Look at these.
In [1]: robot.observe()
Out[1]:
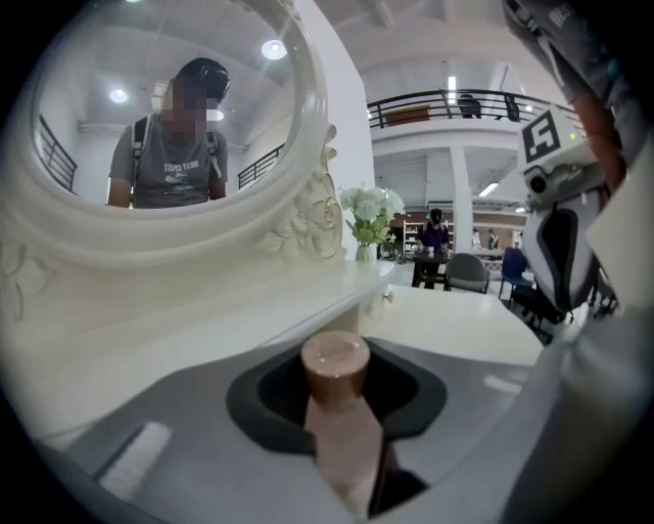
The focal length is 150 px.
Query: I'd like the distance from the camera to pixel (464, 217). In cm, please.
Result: 183.4
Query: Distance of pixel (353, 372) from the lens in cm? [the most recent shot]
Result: 7.0
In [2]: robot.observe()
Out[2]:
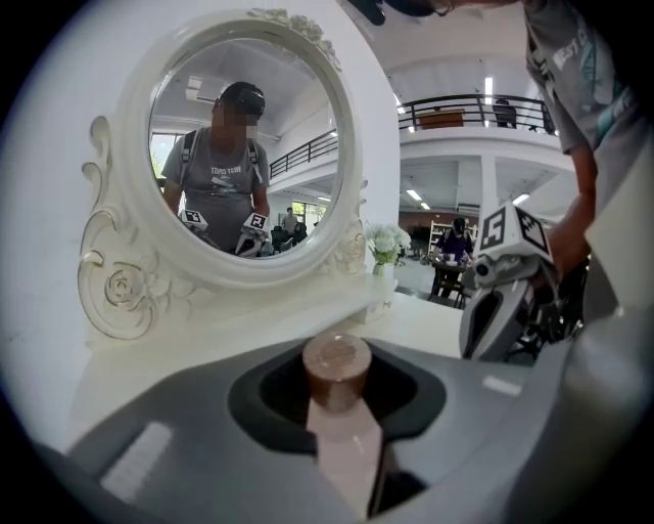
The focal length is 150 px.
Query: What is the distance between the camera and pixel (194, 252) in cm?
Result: 17.9
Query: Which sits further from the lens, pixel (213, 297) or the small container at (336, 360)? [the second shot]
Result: pixel (213, 297)
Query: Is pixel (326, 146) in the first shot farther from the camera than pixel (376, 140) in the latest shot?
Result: No.
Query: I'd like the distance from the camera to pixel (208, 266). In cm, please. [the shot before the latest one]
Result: 14.4
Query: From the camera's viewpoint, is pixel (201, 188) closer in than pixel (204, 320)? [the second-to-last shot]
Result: No.
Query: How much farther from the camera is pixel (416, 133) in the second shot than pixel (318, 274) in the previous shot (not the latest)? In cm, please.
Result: 183.4
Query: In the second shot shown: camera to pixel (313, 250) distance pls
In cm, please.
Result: 35.6
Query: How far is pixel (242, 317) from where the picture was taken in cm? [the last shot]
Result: 26.2
